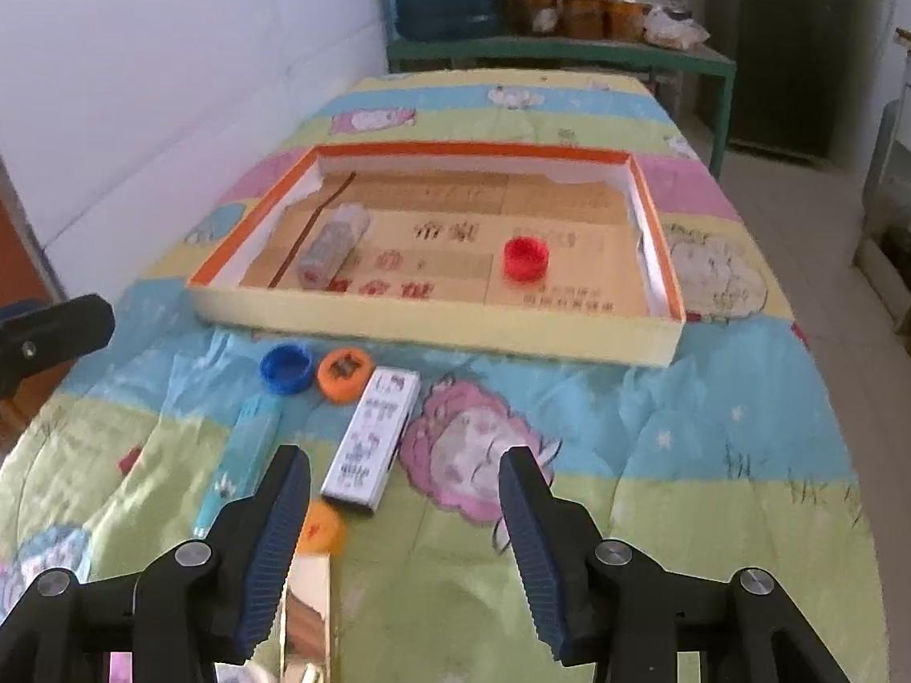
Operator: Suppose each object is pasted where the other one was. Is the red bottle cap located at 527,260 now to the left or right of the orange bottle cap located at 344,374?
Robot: Left
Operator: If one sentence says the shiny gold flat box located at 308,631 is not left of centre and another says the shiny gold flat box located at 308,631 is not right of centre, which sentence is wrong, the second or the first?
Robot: The first
